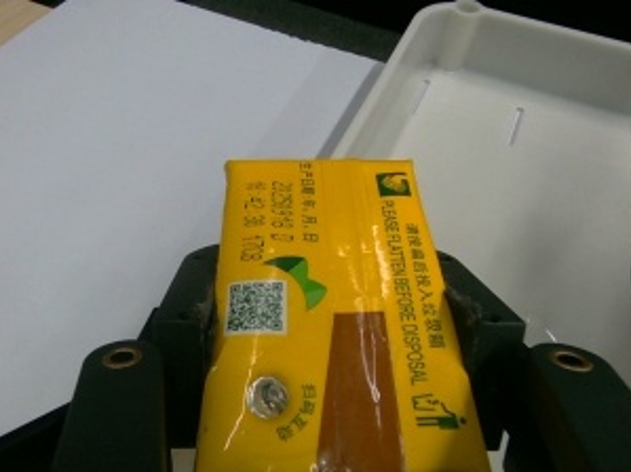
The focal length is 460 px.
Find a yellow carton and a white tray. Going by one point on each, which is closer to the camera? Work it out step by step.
Yellow carton: at (340, 405), depth: about 7.3 cm
White tray: at (553, 123), depth: about 25.8 cm
Compare the depths: 7.3 < 25.8
Closer to the camera: yellow carton
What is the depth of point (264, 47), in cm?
29.6
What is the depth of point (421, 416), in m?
0.072
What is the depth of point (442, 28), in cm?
25.9
